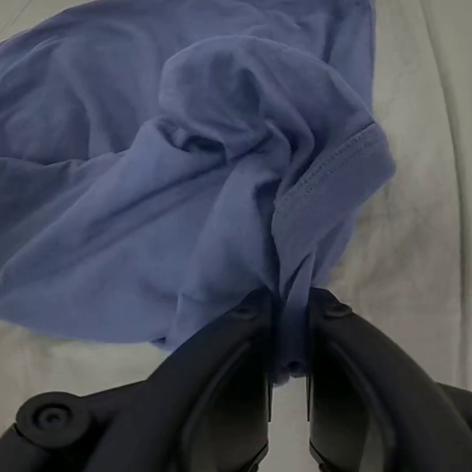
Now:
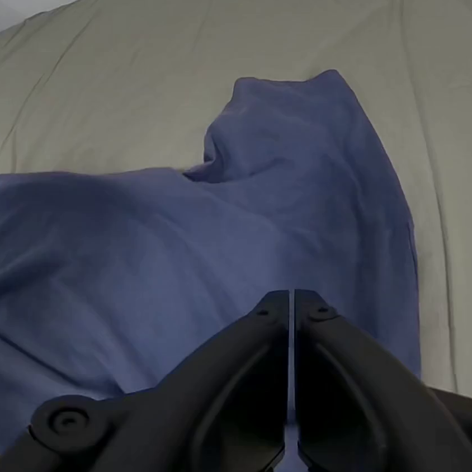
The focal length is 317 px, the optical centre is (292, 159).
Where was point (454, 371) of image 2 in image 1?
[466, 369]
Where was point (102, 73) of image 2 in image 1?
[70, 5]
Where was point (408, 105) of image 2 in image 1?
[414, 20]
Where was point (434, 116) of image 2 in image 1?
[446, 34]
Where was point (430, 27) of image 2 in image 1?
out of view
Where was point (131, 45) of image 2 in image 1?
out of view
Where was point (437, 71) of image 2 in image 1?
out of view
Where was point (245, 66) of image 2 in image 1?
out of view
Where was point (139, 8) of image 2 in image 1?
out of view
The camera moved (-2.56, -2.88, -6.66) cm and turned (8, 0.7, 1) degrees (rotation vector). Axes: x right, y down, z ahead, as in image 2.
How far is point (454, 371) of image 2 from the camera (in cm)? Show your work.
Match in image 1: (466, 369)
Lens distortion: too large to triangulate
Depth by eye ≈ 17.6 cm
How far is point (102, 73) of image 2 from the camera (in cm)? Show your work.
Match in image 1: (70, 5)
Lens distortion: too large to triangulate
Depth by eye ≈ 44.8 cm
